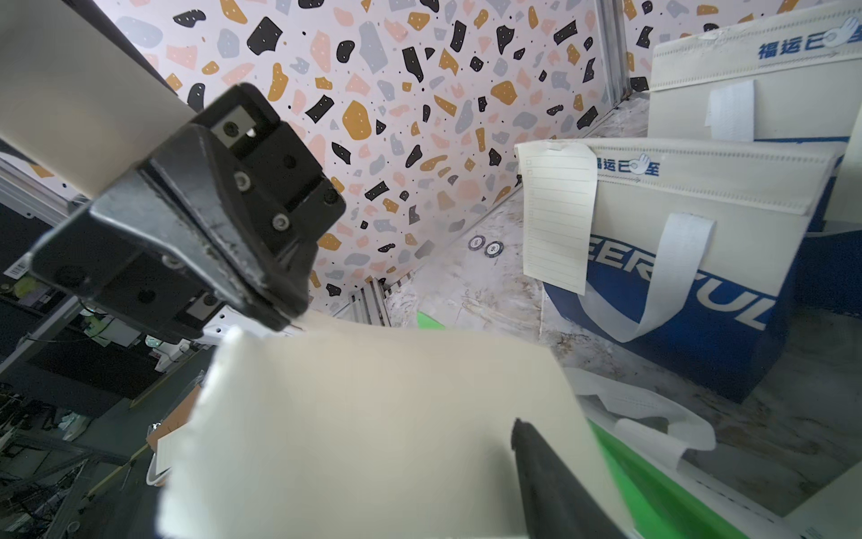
Q1. You're looking through the wrist camera. How would you move to aim straight at the cream ruled receipt located at (558,163)? A rough figure will do.
A1. Right 5 in and up 2 in

Q2. if the hand moves 6 in straight ahead, does it still fall short of the cream ruled receipt located at (558,163)
(yes/no)
A2. Yes

